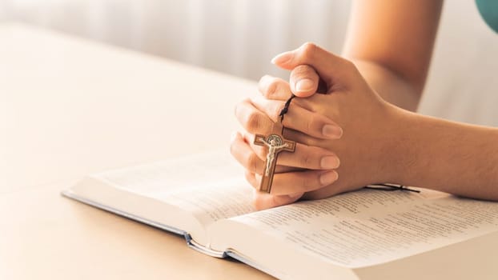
**Question:** How wide is the wooden crucifix at <273, 153>, for grasping purposes?
A) 57 millimeters B) 39 millimeters C) 85 millimeters D) 26 millimeters
**Answer:** D) 26 millimeters

**Question:** How long is the wooden crucifix at <273, 153> in actual size?
A) 108 millimeters B) 50 millimeters
**Answer:** B) 50 millimeters

**Question:** Looking at this photo, what's the depth of the wooden crucifix at <273, 153>?
A) 3843 millimeters B) 917 millimeters C) 1877 millimeters D) 7868 millimeters
**Answer:** B) 917 millimeters

